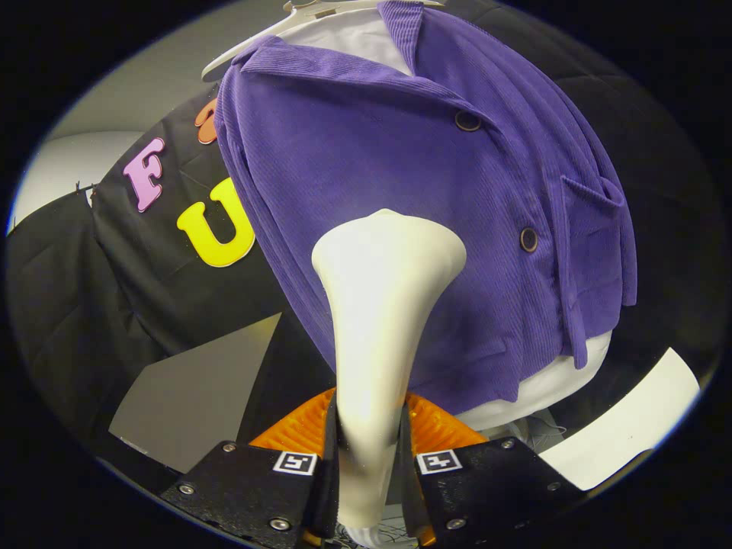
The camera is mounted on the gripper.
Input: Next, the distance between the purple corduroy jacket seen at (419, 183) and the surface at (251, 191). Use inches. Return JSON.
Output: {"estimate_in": 5.9}
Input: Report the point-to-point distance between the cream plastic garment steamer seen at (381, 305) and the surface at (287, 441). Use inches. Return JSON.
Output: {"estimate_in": 3.2}
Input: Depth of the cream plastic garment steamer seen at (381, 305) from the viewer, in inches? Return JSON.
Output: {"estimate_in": 4.5}
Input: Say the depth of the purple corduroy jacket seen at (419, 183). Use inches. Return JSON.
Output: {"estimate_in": 7.2}
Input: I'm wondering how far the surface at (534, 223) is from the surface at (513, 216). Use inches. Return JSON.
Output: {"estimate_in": 0.9}
